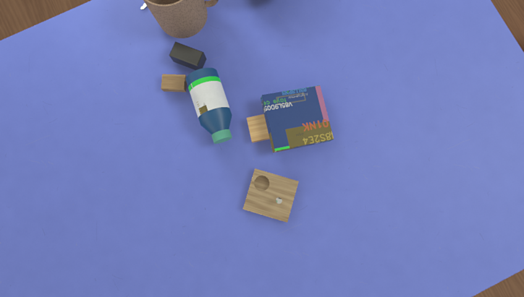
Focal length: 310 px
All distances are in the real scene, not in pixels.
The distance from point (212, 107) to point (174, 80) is 9.9 cm.
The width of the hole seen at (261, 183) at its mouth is 2.5 cm.
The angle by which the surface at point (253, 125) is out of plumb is 90°.
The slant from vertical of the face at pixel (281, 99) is 80°.
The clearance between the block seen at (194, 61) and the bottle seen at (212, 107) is 1.7 cm.
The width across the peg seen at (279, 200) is 0.9 cm.
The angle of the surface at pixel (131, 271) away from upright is 90°.
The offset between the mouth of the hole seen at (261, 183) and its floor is 0.7 cm.
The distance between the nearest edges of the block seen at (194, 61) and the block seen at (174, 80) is 1.7 cm.
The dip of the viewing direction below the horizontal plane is 82°.
